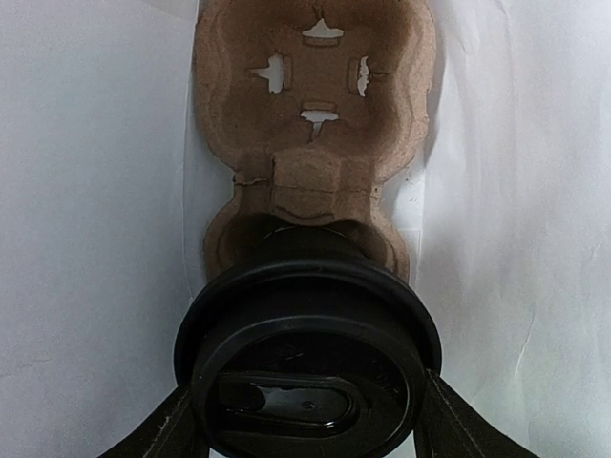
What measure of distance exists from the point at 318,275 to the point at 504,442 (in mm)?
65

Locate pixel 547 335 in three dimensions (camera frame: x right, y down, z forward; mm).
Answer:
(180, 82, 189)

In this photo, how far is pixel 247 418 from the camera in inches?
3.31

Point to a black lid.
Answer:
(305, 314)

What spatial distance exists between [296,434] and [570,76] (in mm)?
241

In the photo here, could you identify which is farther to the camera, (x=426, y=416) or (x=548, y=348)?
(x=548, y=348)

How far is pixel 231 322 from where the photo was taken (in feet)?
0.263

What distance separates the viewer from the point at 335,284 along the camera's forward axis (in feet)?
0.287

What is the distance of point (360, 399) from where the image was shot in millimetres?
80

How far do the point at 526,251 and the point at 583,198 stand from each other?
0.058 meters

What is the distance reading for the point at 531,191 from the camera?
167 millimetres

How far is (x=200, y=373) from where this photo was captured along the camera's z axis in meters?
0.076

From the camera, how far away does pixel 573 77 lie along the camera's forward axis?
14.5cm

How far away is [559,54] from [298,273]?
0.211m

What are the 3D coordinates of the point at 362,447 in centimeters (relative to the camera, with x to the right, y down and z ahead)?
(1.7, 6.9, 8.4)

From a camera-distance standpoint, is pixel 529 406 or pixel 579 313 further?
pixel 529 406

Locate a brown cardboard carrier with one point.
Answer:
(315, 106)

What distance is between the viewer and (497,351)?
0.196 meters

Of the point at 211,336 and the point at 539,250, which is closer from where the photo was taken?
the point at 211,336
